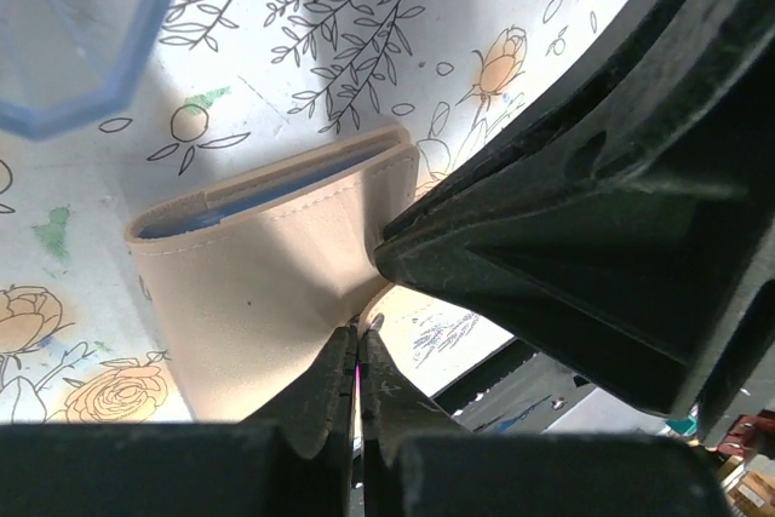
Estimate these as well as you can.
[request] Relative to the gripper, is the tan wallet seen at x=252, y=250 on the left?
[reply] Yep
